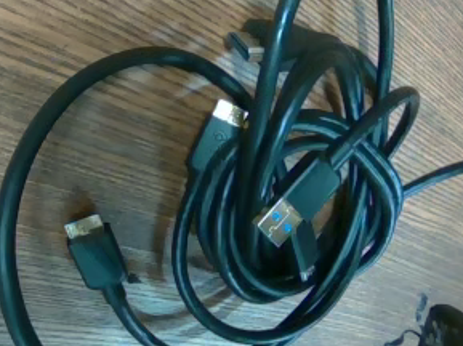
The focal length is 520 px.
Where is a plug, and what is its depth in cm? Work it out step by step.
Pixel: (95, 252)
Opposite edges: (82, 219), (110, 286)
Size in pixels = √((110 − 82)² + (286 − 219)²) = 73 px
Actual size ≈ 2.5 cm
Distance from the camera = focal length × actual size / size in pixels = 520 × 2.5 / 73 = 17.8 cm
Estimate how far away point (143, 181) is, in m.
0.186
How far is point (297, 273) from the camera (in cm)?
21.3
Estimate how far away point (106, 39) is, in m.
0.163
